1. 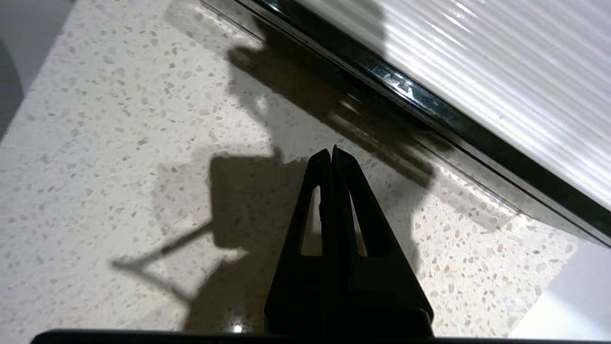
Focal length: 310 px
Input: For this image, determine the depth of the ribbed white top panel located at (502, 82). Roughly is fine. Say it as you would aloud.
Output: Eleven centimetres
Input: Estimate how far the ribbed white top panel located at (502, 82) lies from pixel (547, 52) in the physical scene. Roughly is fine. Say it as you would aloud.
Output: Two centimetres
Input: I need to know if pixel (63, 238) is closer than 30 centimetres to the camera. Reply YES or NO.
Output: YES
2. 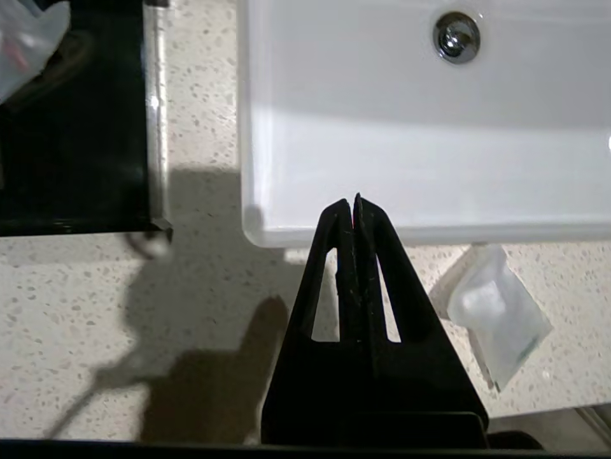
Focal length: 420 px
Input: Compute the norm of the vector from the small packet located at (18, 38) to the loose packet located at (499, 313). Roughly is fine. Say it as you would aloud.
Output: Thirty-five centimetres
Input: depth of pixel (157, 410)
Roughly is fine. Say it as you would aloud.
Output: Twenty-six centimetres
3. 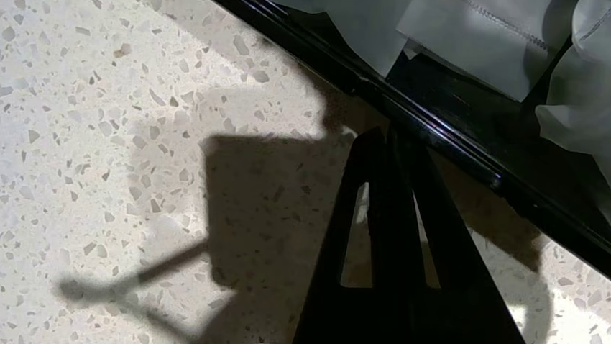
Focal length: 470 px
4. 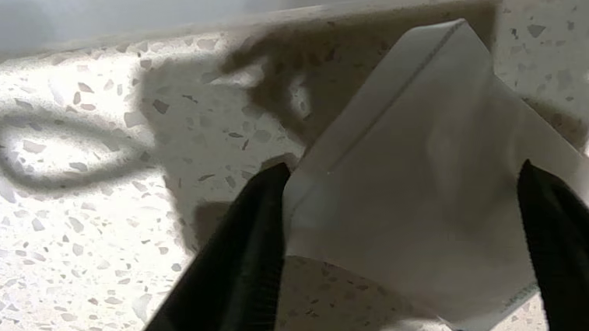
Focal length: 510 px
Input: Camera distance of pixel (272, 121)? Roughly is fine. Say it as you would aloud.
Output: Thirteen centimetres
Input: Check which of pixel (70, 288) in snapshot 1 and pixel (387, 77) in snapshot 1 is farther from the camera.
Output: Pixel (70, 288) in snapshot 1
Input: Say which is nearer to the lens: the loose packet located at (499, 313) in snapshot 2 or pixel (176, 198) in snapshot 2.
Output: Pixel (176, 198) in snapshot 2
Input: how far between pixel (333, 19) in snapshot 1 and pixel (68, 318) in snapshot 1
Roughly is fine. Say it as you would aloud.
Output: Twenty-three centimetres
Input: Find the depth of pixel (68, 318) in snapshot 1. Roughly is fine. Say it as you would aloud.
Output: Nineteen centimetres
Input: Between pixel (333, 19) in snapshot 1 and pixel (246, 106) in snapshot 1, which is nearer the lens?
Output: Pixel (333, 19) in snapshot 1
